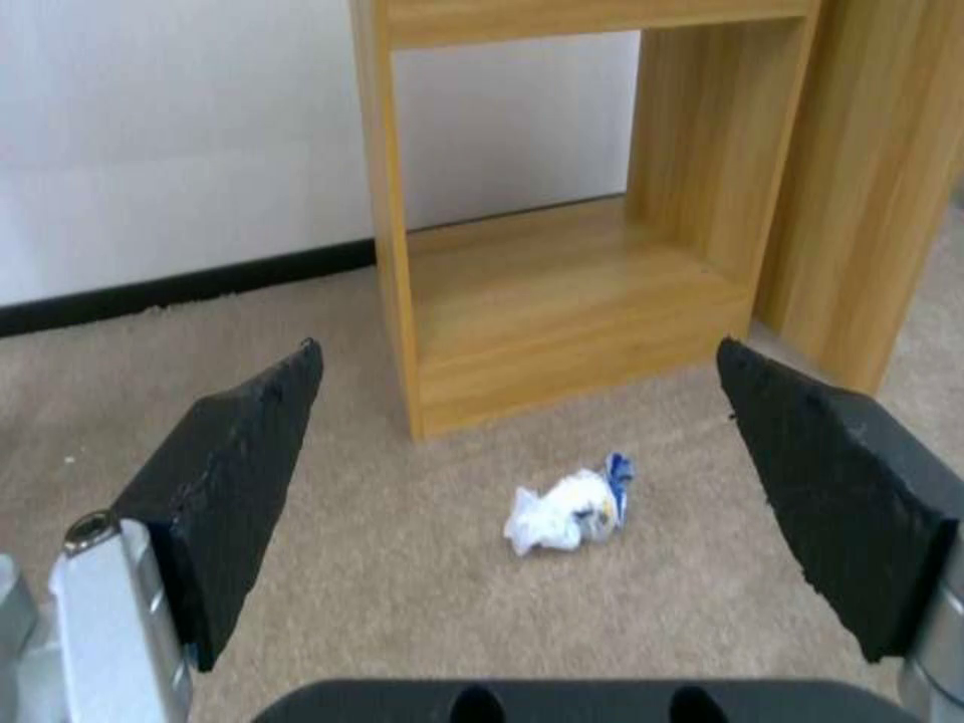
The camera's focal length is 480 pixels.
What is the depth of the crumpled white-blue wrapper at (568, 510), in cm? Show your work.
Physical size ≈ 16.3 cm
Endpoints: (503, 534), (626, 490)
Size in pixels = sqrt((626 - 503)^2 + (534 - 490)^2) = 131 px
Depth = focal length * physical size / size in pixels = 480 * 16.3 / 131 = 59.7 cm
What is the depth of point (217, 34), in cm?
85.6
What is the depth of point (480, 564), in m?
0.55
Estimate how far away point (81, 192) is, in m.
0.88
